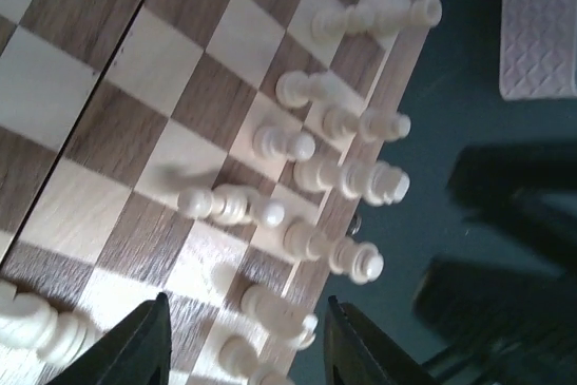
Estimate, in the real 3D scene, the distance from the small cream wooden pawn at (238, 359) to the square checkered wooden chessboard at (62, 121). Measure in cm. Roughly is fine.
Close to 12 cm.
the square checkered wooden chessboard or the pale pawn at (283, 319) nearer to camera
The nearer one is the square checkered wooden chessboard.
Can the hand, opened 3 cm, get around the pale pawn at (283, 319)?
yep
